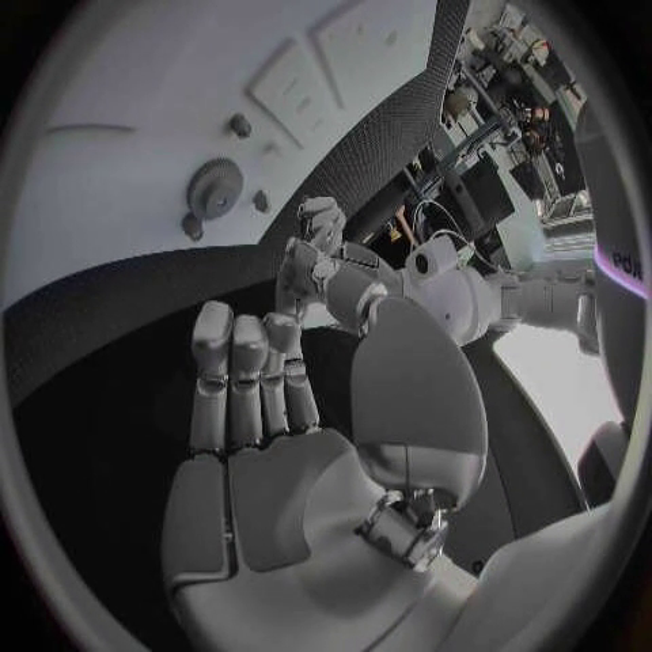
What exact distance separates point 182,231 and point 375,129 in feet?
1.059

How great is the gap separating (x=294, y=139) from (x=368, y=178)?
0.326m

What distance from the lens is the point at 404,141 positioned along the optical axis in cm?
32.9

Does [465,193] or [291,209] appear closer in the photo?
[291,209]

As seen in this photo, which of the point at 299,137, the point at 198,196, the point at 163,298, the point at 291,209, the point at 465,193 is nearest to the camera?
the point at 198,196

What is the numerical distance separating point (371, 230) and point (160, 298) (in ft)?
4.496

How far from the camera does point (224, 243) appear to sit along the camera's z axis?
0.245m

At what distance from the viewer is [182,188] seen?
0.121 metres

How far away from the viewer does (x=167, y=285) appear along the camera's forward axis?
0.207 metres

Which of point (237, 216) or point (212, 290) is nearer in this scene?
point (237, 216)

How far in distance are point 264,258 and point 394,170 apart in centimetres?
44.7

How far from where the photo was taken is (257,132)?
0.132 m

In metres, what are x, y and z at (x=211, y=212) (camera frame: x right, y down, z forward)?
(-0.109, -0.091, 0.150)

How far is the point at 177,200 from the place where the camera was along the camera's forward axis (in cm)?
12.5

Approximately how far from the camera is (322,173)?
0.274 metres

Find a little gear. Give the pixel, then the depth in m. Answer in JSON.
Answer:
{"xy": [213, 185], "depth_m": 0.134}

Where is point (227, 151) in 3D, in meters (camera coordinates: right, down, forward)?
(-0.086, -0.130, 0.128)

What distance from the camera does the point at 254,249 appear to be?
336mm
